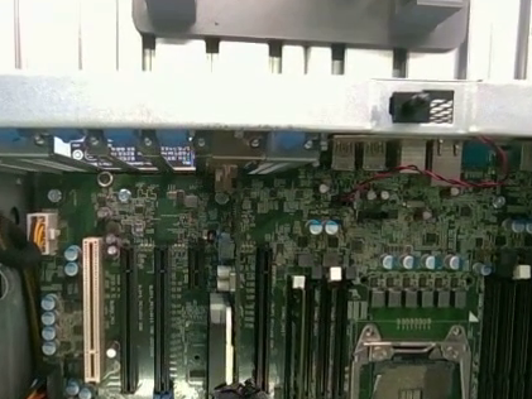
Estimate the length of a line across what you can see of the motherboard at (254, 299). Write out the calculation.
Real size ≈ 27.4 cm
Opposite edges: (41, 291), (483, 309)
Size in the image = √((483 − 41)² + (309 − 291)²) = 442 px
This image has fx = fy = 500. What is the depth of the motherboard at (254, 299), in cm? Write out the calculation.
Depth = focal length × real size ÷ size in the image = 500 × 27.4 ÷ 442 = 31.0 cm
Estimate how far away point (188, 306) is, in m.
0.305
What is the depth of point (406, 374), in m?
0.311
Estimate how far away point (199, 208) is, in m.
0.300
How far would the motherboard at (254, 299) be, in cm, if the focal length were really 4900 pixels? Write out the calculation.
Depth = focal length × real size ÷ size in the image = 4900 × 27.4 ÷ 442 = 303.8 cm
